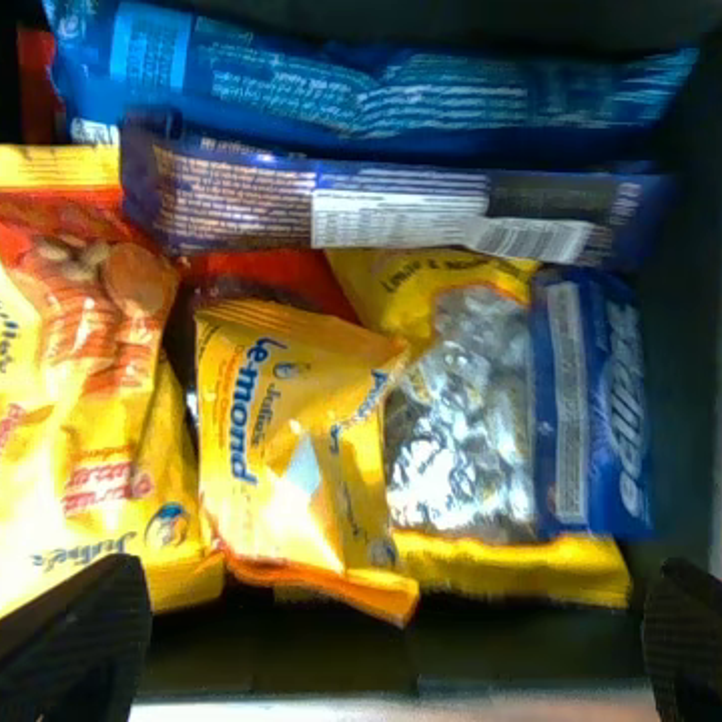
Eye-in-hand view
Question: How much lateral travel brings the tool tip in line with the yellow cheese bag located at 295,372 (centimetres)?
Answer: Something like 2 centimetres to the left.

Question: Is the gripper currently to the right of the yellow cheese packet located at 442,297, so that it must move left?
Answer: no

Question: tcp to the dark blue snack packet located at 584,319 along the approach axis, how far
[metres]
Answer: The dark blue snack packet located at 584,319 is 0.10 metres ahead.

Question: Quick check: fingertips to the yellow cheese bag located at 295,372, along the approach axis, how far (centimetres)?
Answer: Looks like 7 centimetres.

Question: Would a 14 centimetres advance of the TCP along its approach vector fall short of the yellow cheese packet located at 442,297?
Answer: no

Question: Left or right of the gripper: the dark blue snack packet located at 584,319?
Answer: I'd say right.

